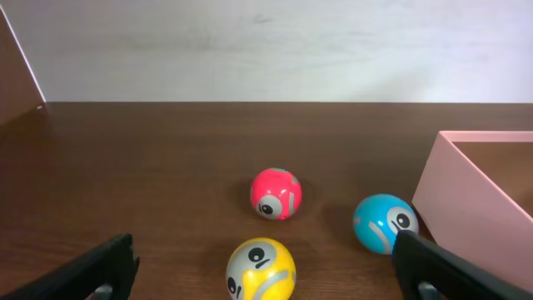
Query: The red ball near 276,188 on the left side of the tool?
Result: no
Query: How far does the arm still need to advance before the fingertips are even with the red ball near 276,188?
Result: around 6.8 inches
Query: What's the fingertip-to-target distance if the target is the yellow ball near 261,267?
Result: around 4.8 inches
